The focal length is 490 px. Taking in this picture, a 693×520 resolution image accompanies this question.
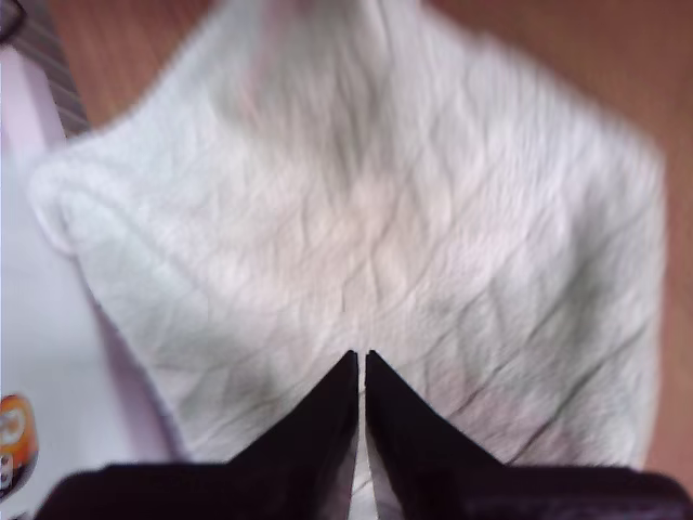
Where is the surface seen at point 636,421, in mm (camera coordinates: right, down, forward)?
(81, 46, 141)

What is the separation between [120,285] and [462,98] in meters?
0.182

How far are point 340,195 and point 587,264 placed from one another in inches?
3.61

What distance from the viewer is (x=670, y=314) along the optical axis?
0.143 metres

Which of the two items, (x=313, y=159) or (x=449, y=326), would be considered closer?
(x=449, y=326)

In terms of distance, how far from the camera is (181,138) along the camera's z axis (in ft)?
0.823

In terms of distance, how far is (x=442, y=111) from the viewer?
0.628 ft

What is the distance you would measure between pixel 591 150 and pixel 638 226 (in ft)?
0.094

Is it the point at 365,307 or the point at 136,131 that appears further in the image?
the point at 136,131

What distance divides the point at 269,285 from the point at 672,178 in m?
0.146

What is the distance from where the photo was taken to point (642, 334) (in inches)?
5.65

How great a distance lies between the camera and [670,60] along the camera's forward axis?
0.533ft

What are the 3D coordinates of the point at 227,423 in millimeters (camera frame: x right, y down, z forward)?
(-51, 65, 198)

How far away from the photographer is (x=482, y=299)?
0.161 meters

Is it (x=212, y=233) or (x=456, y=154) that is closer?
(x=456, y=154)

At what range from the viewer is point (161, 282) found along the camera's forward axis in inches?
9.15

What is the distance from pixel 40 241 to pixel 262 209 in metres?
0.146

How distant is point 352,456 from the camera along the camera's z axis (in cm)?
11.0

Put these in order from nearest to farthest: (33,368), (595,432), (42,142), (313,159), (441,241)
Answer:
(595,432), (441,241), (313,159), (33,368), (42,142)

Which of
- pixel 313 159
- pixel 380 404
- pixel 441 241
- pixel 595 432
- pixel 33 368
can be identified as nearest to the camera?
pixel 380 404

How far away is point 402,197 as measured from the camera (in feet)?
0.602

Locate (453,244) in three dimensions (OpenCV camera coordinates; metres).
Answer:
(0.034, -0.006, 0.170)

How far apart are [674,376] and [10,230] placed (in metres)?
0.328
